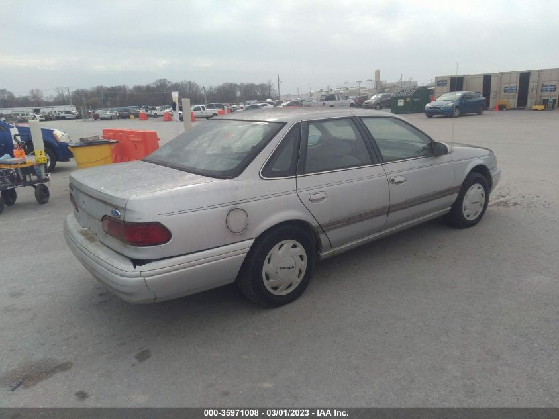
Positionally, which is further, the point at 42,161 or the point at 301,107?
the point at 42,161

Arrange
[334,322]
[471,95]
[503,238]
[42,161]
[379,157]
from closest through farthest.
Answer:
1. [334,322]
2. [379,157]
3. [503,238]
4. [42,161]
5. [471,95]

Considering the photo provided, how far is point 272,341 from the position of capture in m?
2.92

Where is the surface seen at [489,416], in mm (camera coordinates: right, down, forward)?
(1133, 1121, 2192)

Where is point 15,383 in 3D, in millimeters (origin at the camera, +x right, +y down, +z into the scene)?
(-1672, 1104, 2567)

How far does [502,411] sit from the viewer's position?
2.22 metres

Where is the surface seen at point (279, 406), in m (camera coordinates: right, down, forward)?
(0.00, 1.13, 2.31)

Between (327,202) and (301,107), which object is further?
(301,107)

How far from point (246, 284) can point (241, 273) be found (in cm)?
10

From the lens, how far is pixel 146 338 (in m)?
3.03

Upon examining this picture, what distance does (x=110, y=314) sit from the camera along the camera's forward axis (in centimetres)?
338

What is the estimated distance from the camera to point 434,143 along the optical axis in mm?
4396

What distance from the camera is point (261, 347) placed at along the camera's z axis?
285 centimetres

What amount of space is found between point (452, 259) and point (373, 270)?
2.88 ft

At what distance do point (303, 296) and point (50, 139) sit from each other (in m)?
9.40

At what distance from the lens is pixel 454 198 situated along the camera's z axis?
15.6 ft

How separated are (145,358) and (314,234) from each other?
1602 mm

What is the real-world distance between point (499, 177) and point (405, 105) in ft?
93.0

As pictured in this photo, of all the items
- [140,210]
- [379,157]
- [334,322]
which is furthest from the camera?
[379,157]

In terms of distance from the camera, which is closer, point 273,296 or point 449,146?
point 273,296

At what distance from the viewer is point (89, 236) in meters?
3.27

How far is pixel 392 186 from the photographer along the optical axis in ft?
12.9

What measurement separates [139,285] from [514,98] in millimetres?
32765
